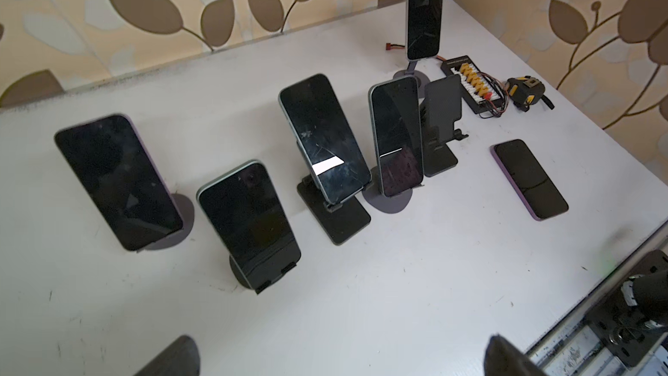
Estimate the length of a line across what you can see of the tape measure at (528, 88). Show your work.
True span ≈ 6.4 cm
Endpoints: (527, 75), (530, 106)
Apparent span = √((530 − 527)² + (106 − 75)²) = 31 px
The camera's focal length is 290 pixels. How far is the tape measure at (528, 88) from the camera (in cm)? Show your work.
Depth = focal length × true span ÷ apparent span = 290 × 6.4 ÷ 31 = 59.9 cm
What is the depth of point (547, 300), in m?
0.415
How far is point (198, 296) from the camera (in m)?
0.375
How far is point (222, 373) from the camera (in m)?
0.338
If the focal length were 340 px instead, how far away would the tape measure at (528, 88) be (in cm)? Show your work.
Depth = focal length × true span ÷ apparent span = 340 × 6.4 ÷ 31 = 70.2 cm
